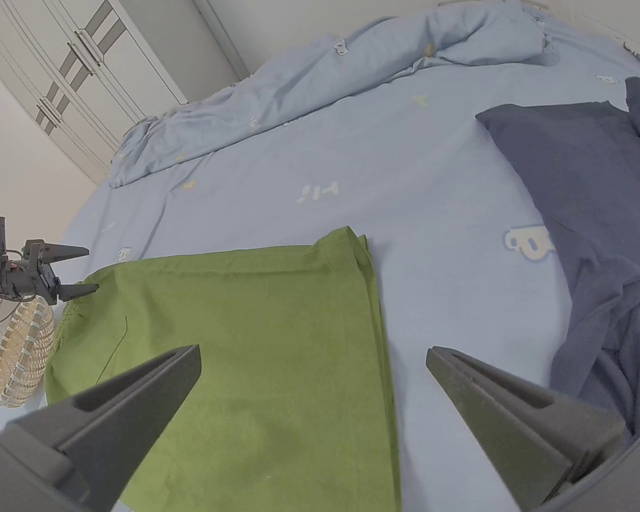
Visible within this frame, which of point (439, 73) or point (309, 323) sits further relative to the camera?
point (439, 73)

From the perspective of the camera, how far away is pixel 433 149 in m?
0.254

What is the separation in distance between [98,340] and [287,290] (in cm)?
29.5

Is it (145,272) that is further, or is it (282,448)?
(145,272)

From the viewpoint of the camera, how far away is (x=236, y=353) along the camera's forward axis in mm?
198

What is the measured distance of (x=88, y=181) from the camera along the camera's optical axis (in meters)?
1.635

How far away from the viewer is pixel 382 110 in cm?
34.0

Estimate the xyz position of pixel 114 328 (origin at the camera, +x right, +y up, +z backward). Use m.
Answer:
(-0.273, -0.104, -0.264)

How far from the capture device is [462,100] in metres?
0.286

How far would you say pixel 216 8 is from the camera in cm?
88.0

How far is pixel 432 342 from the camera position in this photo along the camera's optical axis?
16.0 cm

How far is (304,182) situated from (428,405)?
0.875 feet

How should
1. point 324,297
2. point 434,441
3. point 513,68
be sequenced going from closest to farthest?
1. point 434,441
2. point 324,297
3. point 513,68

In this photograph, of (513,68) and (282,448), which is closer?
(282,448)

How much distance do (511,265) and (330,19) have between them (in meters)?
1.418

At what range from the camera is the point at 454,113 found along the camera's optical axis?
0.904 feet

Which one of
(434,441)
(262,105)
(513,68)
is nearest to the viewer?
(434,441)

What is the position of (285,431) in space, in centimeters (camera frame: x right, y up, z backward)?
(-2.2, -11.8, -14.7)

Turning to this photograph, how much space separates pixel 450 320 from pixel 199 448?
0.205m

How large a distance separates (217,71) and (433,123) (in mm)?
1373

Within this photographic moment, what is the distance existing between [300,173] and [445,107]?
0.747 feet

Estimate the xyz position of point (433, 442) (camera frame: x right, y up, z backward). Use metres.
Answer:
(0.070, -0.116, -0.126)

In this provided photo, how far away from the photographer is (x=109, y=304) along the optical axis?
29.8 cm
